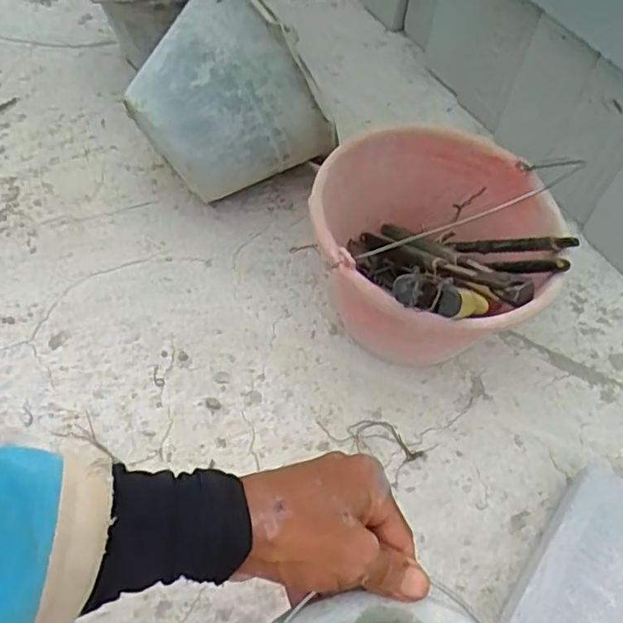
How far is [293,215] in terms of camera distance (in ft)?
2.621

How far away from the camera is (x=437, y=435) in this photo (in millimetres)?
625

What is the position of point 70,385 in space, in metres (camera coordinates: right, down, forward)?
(-0.245, 0.075, 0.625)

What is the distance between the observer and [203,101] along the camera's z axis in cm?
67.3

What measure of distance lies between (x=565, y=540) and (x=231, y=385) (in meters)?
0.343

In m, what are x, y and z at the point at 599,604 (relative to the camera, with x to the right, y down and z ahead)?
(0.231, 0.235, 0.496)

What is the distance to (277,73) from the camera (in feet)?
2.240

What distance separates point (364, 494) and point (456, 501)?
0.302 m

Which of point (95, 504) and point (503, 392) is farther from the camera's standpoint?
point (503, 392)

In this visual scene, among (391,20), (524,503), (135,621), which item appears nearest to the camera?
(135,621)

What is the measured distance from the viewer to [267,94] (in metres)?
0.683

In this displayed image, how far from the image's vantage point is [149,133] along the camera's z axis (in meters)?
0.694

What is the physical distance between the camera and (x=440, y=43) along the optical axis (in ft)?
3.349

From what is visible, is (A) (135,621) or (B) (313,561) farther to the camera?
(A) (135,621)

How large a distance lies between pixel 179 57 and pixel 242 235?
0.217 metres

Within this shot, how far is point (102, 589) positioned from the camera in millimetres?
290

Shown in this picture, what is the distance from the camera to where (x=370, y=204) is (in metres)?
0.714

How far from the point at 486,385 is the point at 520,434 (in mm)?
62

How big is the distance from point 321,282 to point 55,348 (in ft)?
0.998

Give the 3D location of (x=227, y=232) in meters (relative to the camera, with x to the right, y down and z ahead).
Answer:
(-0.105, -0.099, 0.774)

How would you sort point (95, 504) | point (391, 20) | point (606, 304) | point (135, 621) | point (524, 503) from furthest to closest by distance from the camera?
point (391, 20), point (606, 304), point (524, 503), point (135, 621), point (95, 504)

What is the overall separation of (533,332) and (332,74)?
1.764ft

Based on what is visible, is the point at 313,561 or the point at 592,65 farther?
the point at 592,65
